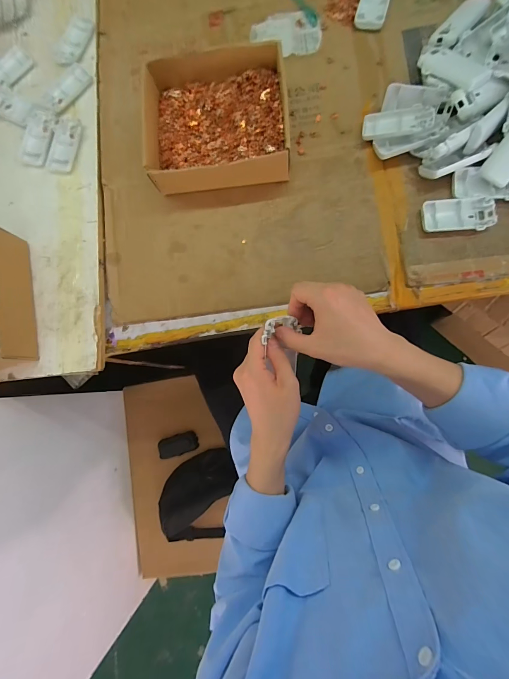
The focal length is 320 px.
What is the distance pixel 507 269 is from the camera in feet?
1.447

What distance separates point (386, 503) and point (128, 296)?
0.464 metres

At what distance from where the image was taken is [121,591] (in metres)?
0.750

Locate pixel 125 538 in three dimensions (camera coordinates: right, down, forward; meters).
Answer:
(-0.322, 0.496, 0.794)

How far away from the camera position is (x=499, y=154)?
42.9cm

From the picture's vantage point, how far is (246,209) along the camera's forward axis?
1.635 feet

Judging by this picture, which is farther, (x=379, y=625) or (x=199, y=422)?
(x=199, y=422)

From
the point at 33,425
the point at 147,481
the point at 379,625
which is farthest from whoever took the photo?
the point at 147,481

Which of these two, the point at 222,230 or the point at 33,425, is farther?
the point at 33,425

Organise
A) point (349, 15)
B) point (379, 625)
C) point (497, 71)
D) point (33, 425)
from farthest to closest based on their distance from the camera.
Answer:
point (33, 425) → point (349, 15) → point (497, 71) → point (379, 625)

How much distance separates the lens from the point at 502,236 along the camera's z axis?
44.5 centimetres

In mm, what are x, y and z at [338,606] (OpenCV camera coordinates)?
(72, 228, 272)

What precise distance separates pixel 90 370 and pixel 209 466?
1.568ft

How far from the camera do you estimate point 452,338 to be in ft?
3.450

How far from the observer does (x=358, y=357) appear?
1.081ft

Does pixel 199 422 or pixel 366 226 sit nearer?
pixel 366 226

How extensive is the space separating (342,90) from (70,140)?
0.450m

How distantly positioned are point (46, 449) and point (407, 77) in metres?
0.889

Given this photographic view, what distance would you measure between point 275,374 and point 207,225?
0.929 feet

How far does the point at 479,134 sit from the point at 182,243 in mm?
434

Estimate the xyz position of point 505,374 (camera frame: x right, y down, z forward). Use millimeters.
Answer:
(263, 37, 334)

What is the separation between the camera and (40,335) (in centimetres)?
50.2

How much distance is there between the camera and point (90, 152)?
1.755 ft
